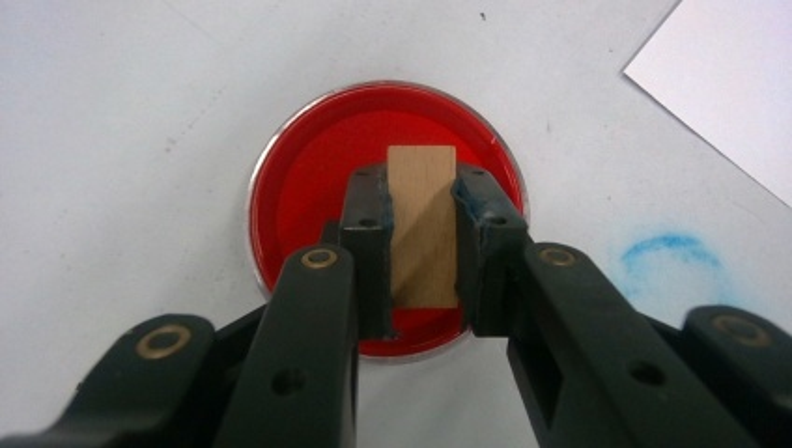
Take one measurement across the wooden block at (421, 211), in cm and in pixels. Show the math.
True span ≈ 3.9 cm
Opposite edges: (421, 146), (422, 306)
Span in the image = √((422 − 421)² + (306 − 146)²) = 160 px
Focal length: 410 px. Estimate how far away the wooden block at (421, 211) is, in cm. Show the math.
Depth = focal length × true span ÷ span in the image = 410 × 3.9 ÷ 160 = 10.0 cm
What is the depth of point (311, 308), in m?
0.063
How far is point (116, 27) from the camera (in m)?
0.132
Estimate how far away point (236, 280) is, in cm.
12.5
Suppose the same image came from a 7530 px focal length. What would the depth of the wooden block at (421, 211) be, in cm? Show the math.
Depth = focal length × true span ÷ span in the image = 7530 × 3.9 ÷ 160 = 183.5 cm
